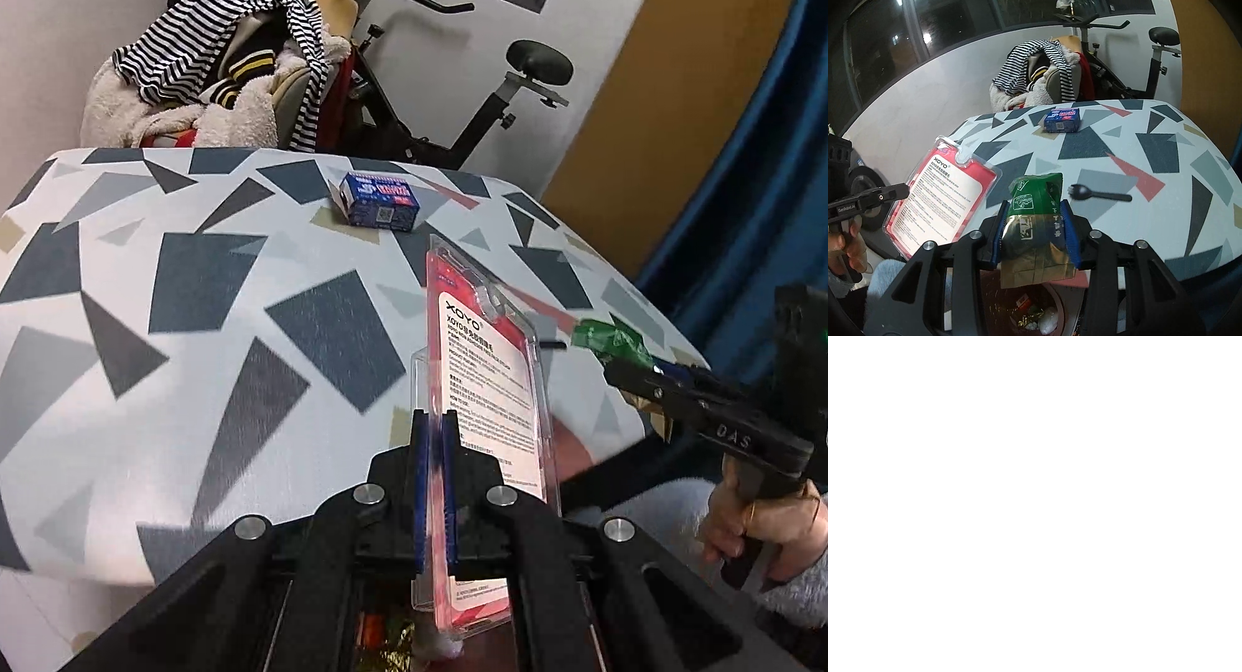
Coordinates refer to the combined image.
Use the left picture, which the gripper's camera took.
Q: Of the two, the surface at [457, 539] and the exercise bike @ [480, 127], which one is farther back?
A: The exercise bike @ [480, 127] sits farther back.
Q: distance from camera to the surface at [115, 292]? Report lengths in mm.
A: The camera is 264mm from the surface at [115, 292].
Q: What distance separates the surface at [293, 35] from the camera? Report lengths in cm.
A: Estimated at 60.5cm.
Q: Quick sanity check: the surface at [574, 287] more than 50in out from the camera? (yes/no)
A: no
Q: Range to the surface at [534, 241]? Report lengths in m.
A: Around 0.580m.
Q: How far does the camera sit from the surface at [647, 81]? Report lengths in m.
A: The depth is 0.539m.
